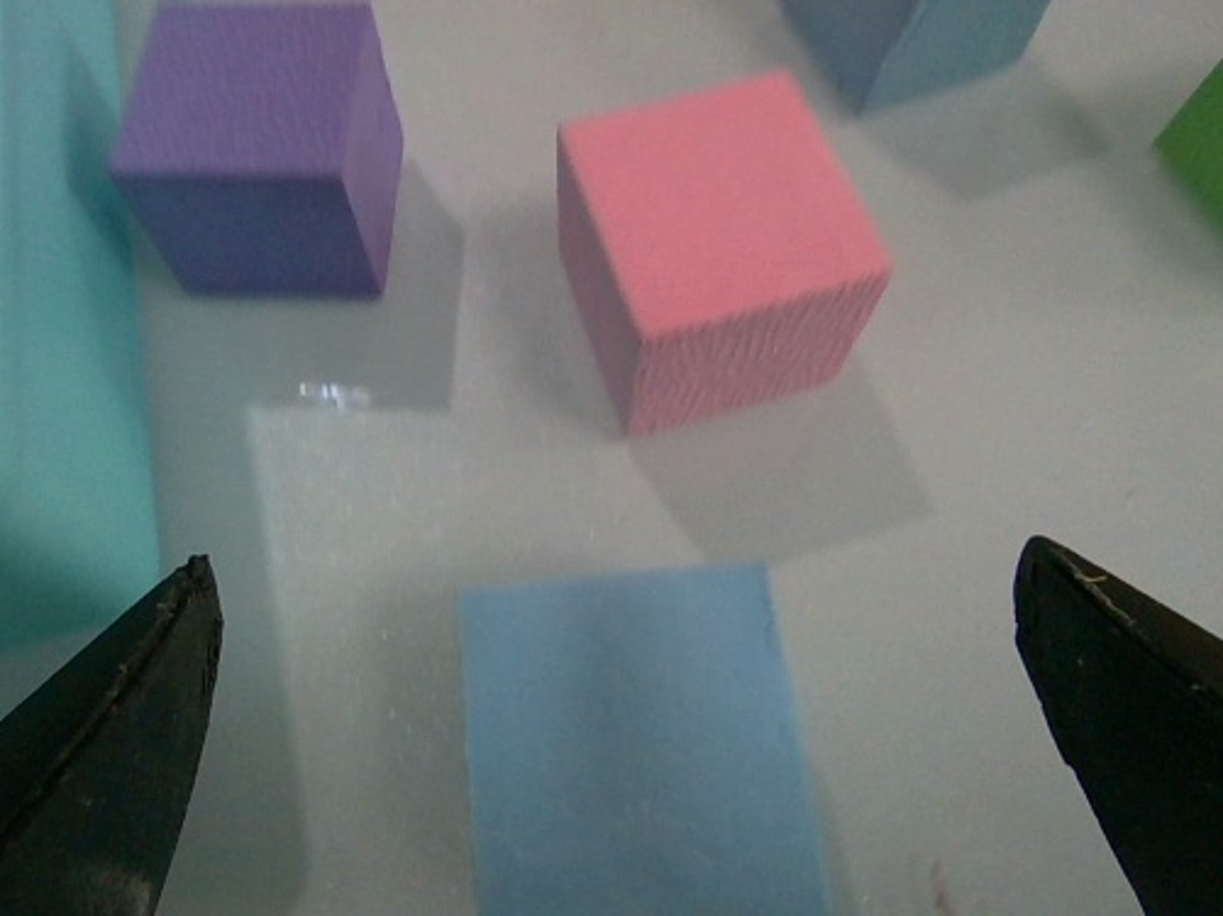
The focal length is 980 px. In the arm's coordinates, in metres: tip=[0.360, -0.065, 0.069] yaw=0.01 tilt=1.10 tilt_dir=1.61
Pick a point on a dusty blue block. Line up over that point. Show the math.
Dusty blue block: at (638, 782)
Where the gripper would land: (560, 737)
Gap right in the image: about 0.014 m
Gap up in the image: about -0.008 m
Image right, in the arm's axes = (cos(yaw), sin(yaw)) = (cos(0.01), sin(0.01)) = (1.000, 0.010)
Image up, in the arm's axes = (-sin(yaw), cos(yaw)) = (-0.010, 1.000)
Move = gap right * image right + gap up * image up = 0.014 * (1.000, 0.010) + (-0.008) * (-0.010, 1.000) = (0.014, -0.008) m
Target = tip + move = (0.360, -0.065) + (0.014, -0.008) = (0.374, -0.073) m
Length of the move = sqrt(0.014^2 + (-0.008)^2) = 0.016 m
Lined up before moving (within 0.02 m)? 0.016 < 0.02, so yes
